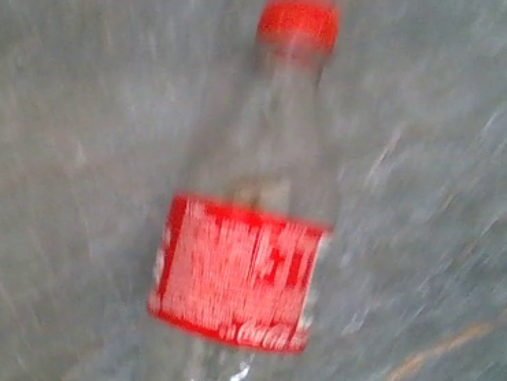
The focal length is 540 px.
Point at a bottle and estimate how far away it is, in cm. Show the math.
Location: (229, 307)
Edge pixels: (156, 256), (314, 290)
Span in pixels = sqrt((314 - 156)^2 + (290 - 256)^2) = 162 px
Actual span ≈ 5.7 cm
Distance = focal length * actual span / span in pixels = 540 * 5.7 / 162 = 19.0 cm
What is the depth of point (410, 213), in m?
0.242
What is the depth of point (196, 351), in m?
0.195
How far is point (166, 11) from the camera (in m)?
0.235
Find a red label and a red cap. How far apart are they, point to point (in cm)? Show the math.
Red label: at (233, 263), depth ≈ 17.8 cm
Red cap: at (296, 15), depth ≈ 19.6 cm
Offset across the image ≈ 9.2 cm
Depth offset = 19.6 - 17.8 = 1.8 cm
Distance = sqrt(offset across the image^2 + depth offset^2) = sqrt(9.2^2 + 1.8^2) = 9.4 cm
